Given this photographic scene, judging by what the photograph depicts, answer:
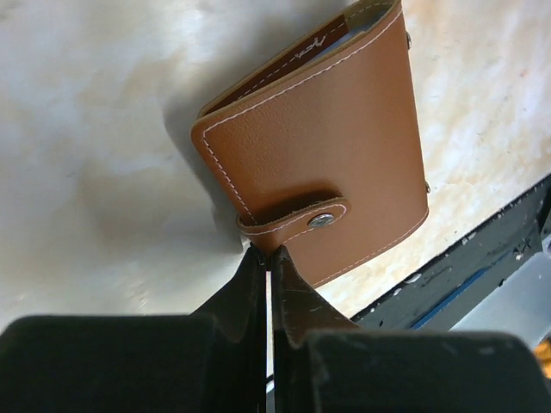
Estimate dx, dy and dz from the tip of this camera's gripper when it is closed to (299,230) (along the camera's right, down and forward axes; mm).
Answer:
(11, -11, -14)

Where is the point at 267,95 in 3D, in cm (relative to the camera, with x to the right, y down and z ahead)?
(-0.2, -3.1, 10.5)

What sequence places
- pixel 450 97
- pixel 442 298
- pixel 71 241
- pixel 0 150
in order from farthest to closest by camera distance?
pixel 442 298, pixel 450 97, pixel 71 241, pixel 0 150

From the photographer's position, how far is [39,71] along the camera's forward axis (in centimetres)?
8.5

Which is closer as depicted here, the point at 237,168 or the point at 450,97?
the point at 237,168

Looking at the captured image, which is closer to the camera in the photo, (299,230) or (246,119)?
(246,119)

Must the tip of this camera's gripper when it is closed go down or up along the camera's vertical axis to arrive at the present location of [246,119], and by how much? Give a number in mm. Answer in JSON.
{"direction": "up", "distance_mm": 44}

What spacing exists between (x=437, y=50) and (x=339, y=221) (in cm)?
9.2

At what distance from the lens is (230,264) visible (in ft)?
0.501

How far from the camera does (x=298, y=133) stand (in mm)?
116

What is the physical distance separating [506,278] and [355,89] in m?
0.371

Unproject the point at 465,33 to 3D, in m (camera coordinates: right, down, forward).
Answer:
(0.088, -0.080, 0.172)

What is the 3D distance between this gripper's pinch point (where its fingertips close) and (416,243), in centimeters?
13.5

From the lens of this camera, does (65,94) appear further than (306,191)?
No

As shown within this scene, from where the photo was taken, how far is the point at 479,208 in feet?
0.919

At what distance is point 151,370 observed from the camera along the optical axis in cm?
3.1

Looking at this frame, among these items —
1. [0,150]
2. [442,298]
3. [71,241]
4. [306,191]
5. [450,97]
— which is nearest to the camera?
[0,150]

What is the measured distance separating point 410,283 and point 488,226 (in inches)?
3.74

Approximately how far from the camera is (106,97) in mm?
96

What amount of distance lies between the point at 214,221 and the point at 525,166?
0.273 meters

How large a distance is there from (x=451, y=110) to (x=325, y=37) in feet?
0.366

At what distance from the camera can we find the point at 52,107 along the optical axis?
90 mm

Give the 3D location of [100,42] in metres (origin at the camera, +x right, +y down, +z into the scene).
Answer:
(-0.043, -0.040, 0.090)

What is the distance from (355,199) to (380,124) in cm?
3.0

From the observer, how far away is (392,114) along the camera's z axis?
128 mm

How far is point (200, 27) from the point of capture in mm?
102

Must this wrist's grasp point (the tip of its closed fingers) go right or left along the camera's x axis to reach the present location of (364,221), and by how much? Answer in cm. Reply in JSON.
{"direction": "right", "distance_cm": 3.9}
